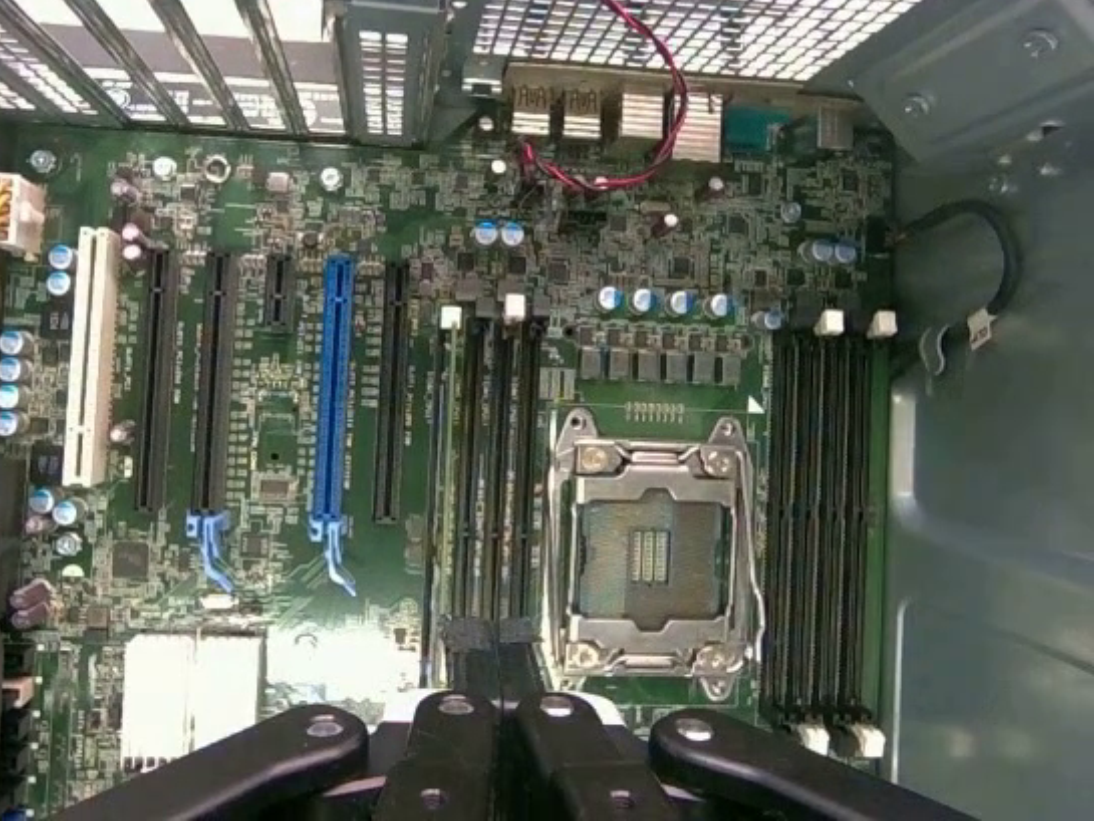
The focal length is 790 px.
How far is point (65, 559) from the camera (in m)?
0.274
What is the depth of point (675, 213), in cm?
29.6
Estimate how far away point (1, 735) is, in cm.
26.3
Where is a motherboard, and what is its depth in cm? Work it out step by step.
Location: (356, 404)
Edges: (31, 471), (778, 463)
Size in pixels = sqrt((778 - 31)**2 + (471 - 463)**2) = 747 px
Physical size ~ 26.6 cm
Depth = focal length * physical size / size in pixels = 790 * 26.6 / 747 = 28.1 cm
